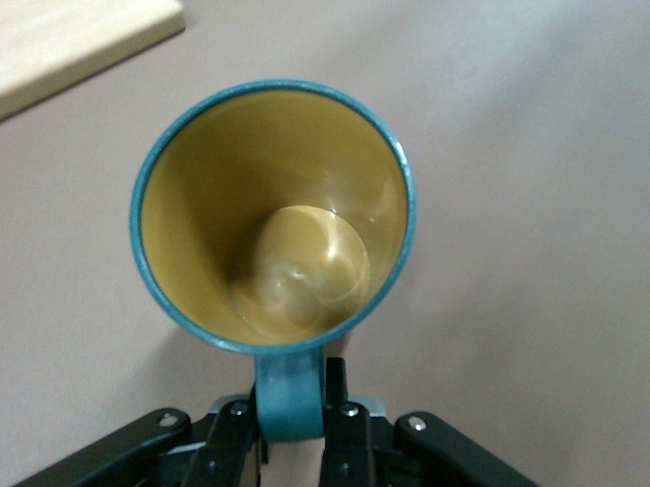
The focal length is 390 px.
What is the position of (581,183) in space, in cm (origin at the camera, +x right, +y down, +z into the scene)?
(19.8, -5.1, 30.5)

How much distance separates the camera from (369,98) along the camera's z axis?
11.43 inches

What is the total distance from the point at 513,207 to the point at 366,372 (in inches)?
6.40

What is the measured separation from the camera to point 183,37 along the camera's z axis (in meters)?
0.275

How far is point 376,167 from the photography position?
117mm

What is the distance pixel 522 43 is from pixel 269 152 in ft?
1.125

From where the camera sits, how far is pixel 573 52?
37.1cm

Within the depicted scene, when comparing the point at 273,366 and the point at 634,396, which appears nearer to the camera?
the point at 273,366

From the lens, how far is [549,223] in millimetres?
282

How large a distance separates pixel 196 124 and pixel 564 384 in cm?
24.9

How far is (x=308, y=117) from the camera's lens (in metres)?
0.114

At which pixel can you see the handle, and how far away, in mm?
(289, 401), 112 mm

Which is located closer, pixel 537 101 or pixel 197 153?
pixel 197 153

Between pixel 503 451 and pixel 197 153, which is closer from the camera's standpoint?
pixel 197 153

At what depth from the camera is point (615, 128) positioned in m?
0.341

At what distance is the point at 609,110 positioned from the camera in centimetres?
34.8

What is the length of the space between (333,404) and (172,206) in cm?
7.7

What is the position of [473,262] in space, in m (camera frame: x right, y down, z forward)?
(0.094, 0.009, 0.255)
